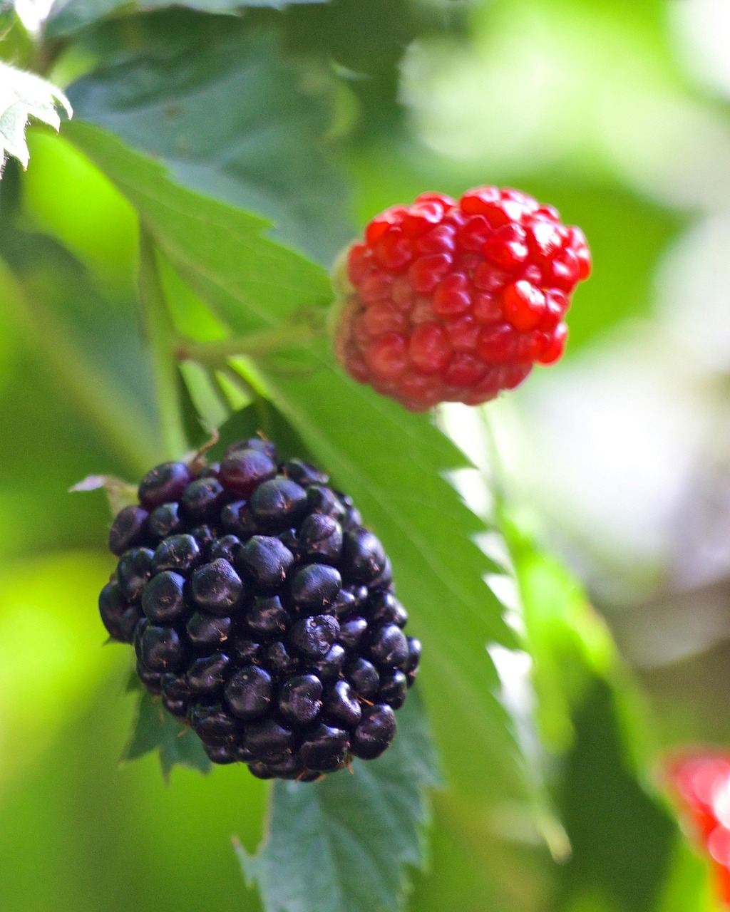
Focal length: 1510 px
The span of the ripe black blackberry located at <260, 614> from edge to edge is 2.1 cm.
The ripe black blackberry located at <260, 614> is at a depth of 8.9 cm.
The width of the small red berry located at <458, 296> is 1.3 cm.
